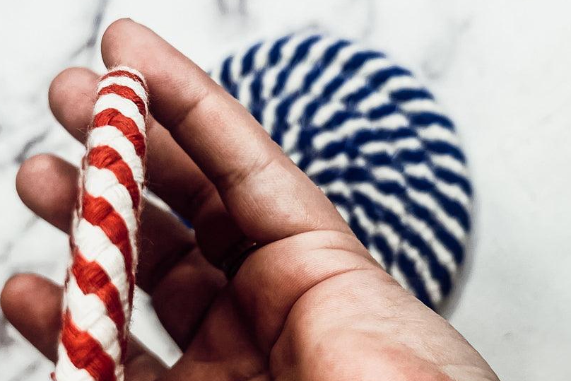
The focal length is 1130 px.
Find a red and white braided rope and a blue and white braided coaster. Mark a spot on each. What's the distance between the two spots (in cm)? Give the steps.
Red and white braided rope: pixel (86, 368), depth ≈ 22.6 cm
Blue and white braided coaster: pixel (364, 148), depth ≈ 34.1 cm
Gap in the image plane ≈ 9.8 cm
Depth gap = 34.1 - 22.6 = 11.5 cm
Distance = sqrt(gap in the image plane^2 + depth gap^2) = sqrt(9.8^2 + 11.5^2) = 15.1 cm
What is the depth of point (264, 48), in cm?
35.4
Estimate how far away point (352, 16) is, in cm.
36.0
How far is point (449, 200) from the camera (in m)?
0.342
